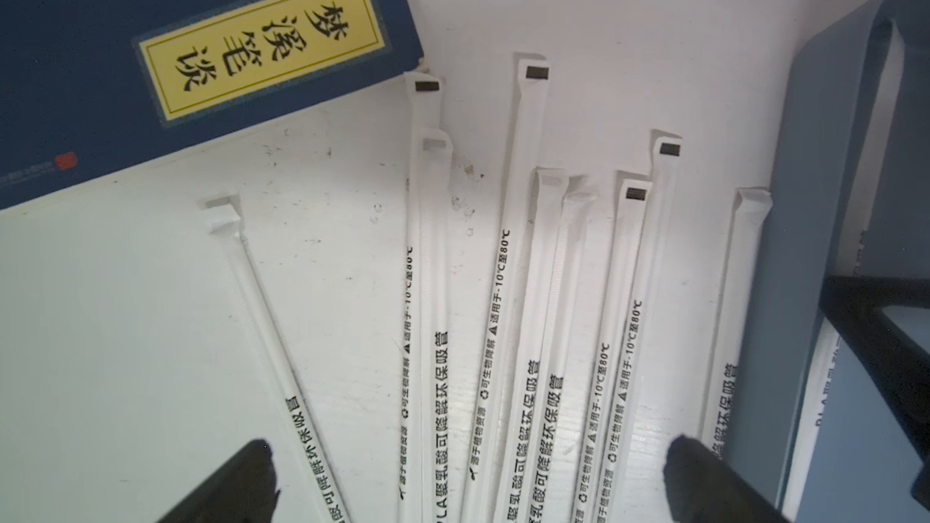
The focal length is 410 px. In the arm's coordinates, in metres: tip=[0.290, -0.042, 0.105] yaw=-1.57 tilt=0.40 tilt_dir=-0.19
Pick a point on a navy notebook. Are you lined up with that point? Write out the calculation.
Navy notebook: pixel (132, 11)
Going straight down, the gripper lands at: (465, 329)
Error right in the picture ≈ -0.129 m
Error up in the picture ≈ 0.126 m
Picture right, in the arm's axes = (cos(yaw), sin(yaw)) = (cos(-1.57), sin(-1.57)) = (0.001, -1.000)
Picture up, in the arm's axes = (-sin(yaw), cos(yaw)) = (1.000, 0.001)
Move = error right * picture right + error up * picture up = -0.129 * (0.001, -1.000) + 0.126 * (1.000, 0.001) = (0.126, 0.129) m
Target = tip + move = (0.290, -0.042) + (0.126, 0.129) = (0.416, 0.087) m
Distance to move = sqrt(0.126^2 + 0.129^2) = 0.180 m
Lined up (within 0.02 m)? 0.180 >= 0.02, so no
